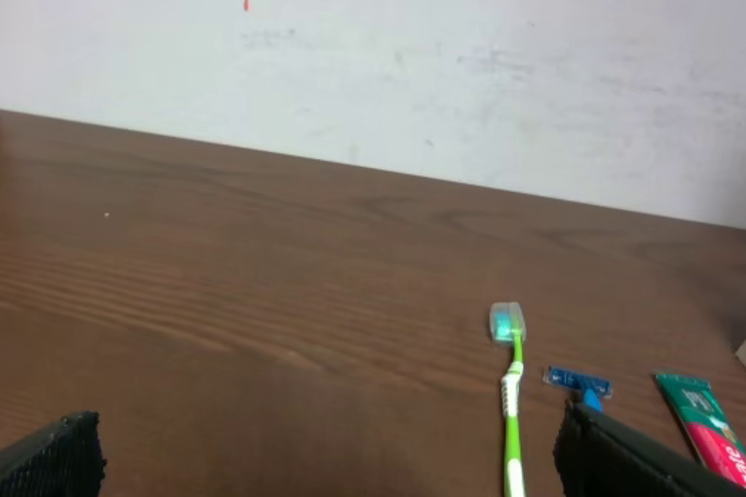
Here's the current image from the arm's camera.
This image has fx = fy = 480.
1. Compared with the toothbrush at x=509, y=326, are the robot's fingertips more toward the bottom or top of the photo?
bottom
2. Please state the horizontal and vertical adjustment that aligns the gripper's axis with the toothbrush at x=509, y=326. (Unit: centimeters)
14.1 cm right, then 12.6 cm down
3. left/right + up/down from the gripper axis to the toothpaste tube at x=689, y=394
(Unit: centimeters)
24.9 cm right, then 14.7 cm down
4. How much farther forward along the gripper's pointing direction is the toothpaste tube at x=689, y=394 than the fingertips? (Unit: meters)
0.178 m
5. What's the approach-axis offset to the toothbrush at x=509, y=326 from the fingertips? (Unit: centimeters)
22.9 cm
